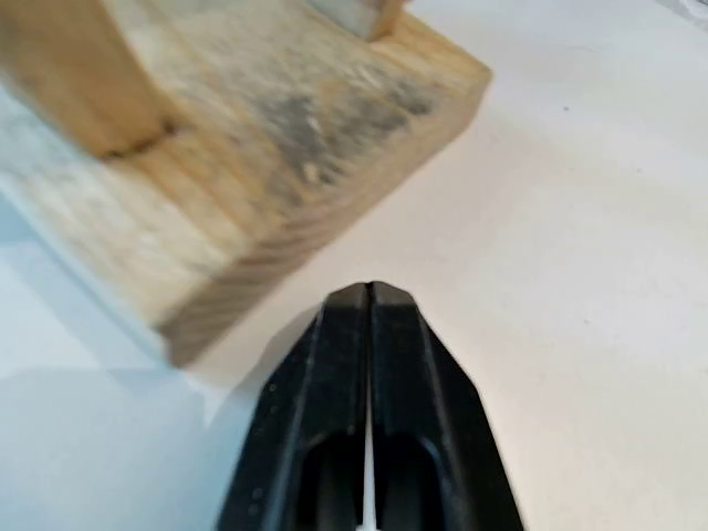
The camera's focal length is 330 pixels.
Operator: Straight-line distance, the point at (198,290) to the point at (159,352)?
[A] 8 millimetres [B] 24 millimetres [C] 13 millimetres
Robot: [B]
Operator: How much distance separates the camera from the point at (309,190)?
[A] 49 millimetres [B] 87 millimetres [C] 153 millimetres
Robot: [B]
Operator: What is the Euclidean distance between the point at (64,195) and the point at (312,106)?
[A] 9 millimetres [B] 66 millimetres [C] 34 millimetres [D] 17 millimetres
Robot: [B]
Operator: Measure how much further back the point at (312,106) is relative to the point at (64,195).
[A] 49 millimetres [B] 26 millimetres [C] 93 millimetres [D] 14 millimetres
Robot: [B]
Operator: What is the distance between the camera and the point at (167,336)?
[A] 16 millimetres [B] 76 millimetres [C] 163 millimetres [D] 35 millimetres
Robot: [B]
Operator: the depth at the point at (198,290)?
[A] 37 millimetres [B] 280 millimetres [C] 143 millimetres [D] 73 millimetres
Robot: [D]
